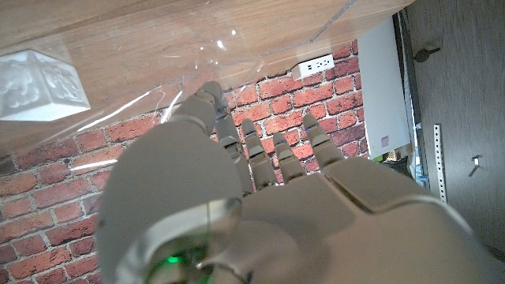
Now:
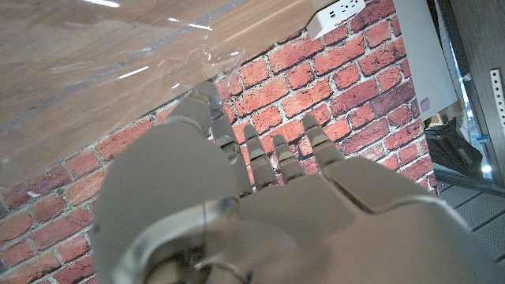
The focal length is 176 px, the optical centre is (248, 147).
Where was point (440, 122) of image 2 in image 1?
[394, 158]
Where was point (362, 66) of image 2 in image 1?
[328, 107]
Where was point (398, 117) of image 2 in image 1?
[349, 150]
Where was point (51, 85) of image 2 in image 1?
[109, 93]
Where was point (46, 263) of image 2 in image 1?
[42, 220]
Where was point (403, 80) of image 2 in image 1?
[357, 123]
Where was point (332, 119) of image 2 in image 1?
[300, 142]
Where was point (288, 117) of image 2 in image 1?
[267, 134]
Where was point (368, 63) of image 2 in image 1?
[333, 105]
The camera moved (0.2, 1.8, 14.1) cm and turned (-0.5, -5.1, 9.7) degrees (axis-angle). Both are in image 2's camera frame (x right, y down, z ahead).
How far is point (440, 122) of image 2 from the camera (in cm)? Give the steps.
Match in image 1: (394, 158)
Lens distortion: small
With the camera's turn undone = (394, 158) rotated by (0.5, 5.1, -9.7) degrees = (422, 129)
Disparity in x = 422 - 440 = -18 px
Pixels from centre = 422 - 248 = 174 px
Depth = (focal length × move right - pixels from centre × move ahead) / disparity = (176 × 0.2 - 174 × 14.1) / (-18) = (35.2 - 2453.4) / (-18) = -2418.2 / (-18) = 134.3 cm
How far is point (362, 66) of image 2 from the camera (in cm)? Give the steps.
Match in image 1: (328, 107)
Lens distortion: small, but non-square pixels can throw off triangulation
Depth ≈ 58.6 cm
